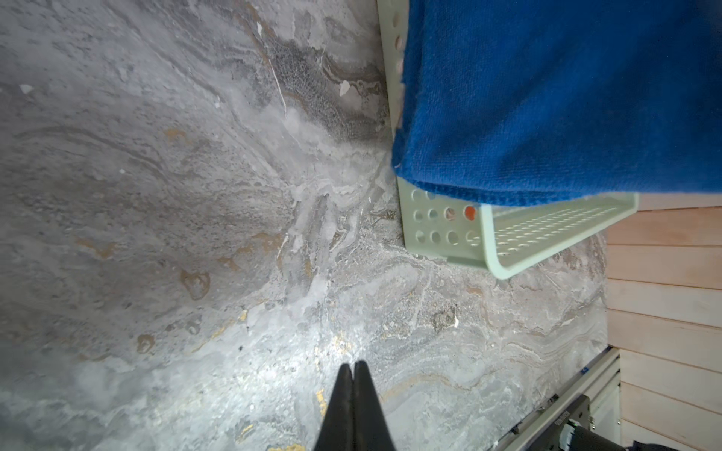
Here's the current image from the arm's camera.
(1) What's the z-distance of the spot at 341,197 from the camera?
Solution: 18.5cm.
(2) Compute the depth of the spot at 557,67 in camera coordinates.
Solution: 11.6cm.
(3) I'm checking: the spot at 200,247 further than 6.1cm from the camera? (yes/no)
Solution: Yes.
